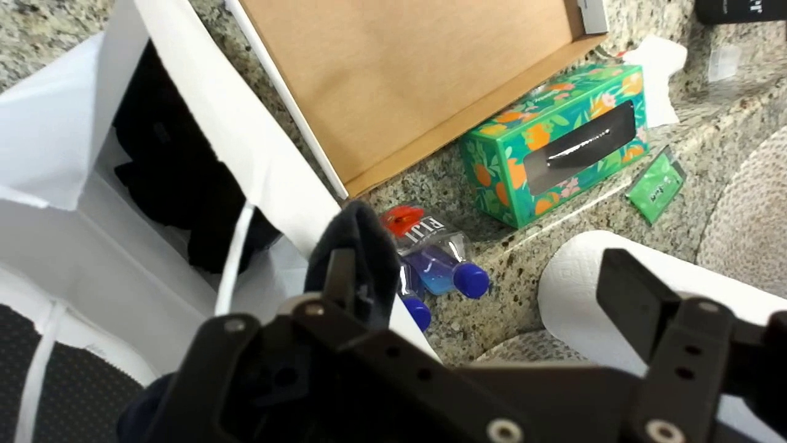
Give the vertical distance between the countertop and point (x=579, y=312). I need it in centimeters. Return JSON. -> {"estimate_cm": 6.4}
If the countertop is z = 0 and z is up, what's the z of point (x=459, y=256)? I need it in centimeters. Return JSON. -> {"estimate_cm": 2.9}
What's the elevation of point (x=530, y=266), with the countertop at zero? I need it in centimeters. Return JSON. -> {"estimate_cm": 0.0}
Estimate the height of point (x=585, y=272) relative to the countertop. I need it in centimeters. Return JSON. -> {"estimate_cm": 5.3}
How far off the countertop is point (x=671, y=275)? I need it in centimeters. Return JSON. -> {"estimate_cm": 12.4}
